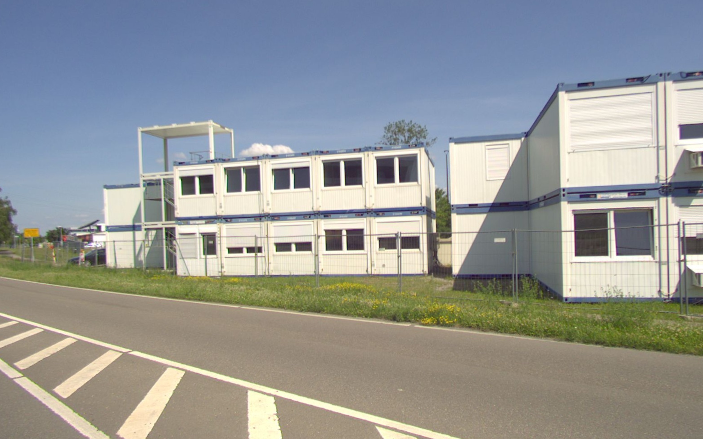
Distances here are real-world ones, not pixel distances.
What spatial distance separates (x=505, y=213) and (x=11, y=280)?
22.4 meters

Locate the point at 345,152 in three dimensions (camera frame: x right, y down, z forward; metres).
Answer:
(-0.27, -2.89, 20.03)

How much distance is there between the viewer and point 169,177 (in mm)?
26412

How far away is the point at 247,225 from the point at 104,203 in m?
15.0

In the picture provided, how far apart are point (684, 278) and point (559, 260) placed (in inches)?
139

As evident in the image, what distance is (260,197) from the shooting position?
68.9 ft

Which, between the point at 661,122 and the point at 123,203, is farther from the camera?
the point at 123,203

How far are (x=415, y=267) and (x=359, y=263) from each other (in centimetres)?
248

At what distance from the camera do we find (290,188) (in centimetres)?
2353

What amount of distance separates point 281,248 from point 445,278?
8.15 meters

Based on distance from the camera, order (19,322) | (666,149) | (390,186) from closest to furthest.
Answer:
(19,322)
(666,149)
(390,186)

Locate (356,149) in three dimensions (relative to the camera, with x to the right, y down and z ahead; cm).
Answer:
(20, -298, 1989)

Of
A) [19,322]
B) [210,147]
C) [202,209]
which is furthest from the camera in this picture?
[210,147]

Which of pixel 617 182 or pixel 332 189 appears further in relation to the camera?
pixel 332 189

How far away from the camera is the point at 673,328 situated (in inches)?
244

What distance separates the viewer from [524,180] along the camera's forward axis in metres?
17.5

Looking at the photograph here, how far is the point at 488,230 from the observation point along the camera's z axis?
1791 centimetres

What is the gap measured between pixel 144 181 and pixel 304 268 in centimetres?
1277

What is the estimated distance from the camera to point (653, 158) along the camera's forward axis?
11.2 m

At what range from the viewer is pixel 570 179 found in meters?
11.6

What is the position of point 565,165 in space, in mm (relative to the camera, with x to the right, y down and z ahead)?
(5559, -1355, 11626)

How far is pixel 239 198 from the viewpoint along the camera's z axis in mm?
21280

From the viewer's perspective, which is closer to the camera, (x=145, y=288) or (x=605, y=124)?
(x=605, y=124)
